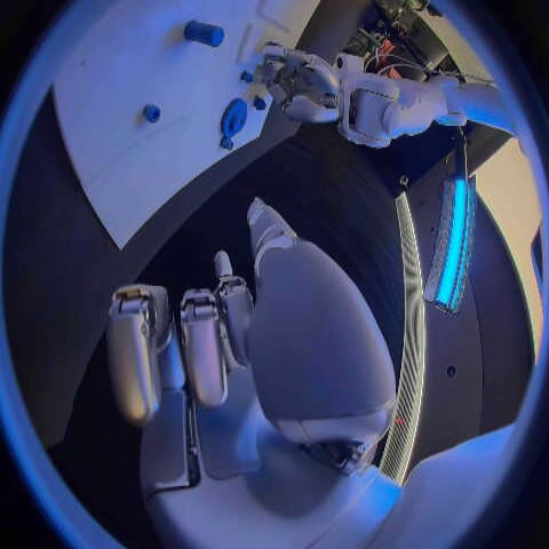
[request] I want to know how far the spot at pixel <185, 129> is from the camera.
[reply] ~15.3 centimetres.
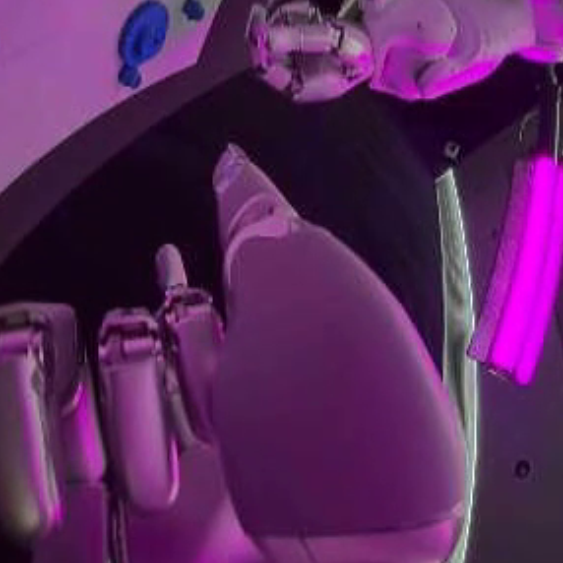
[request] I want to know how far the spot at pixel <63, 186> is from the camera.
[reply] ~25.0 centimetres.
